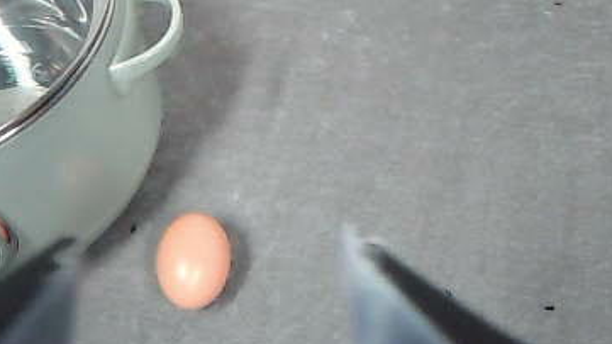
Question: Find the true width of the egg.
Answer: Probably around 41mm.

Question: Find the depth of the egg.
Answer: The depth is 430mm.

